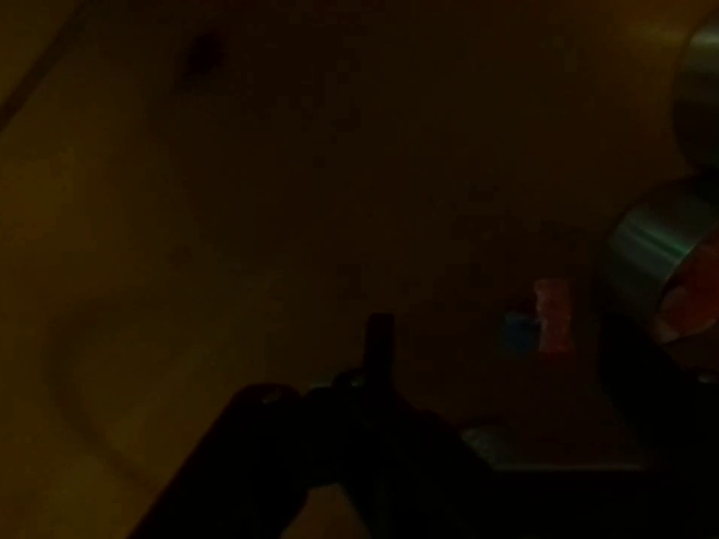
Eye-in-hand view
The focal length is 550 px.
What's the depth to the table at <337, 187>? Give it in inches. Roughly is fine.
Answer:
6 inches
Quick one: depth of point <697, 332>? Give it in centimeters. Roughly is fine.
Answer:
20 centimeters
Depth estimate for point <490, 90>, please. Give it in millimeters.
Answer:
158 millimeters
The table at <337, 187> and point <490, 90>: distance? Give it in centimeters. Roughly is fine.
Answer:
5 centimeters
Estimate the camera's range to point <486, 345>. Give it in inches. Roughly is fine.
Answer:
8 inches
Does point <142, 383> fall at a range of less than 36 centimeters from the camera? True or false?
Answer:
true
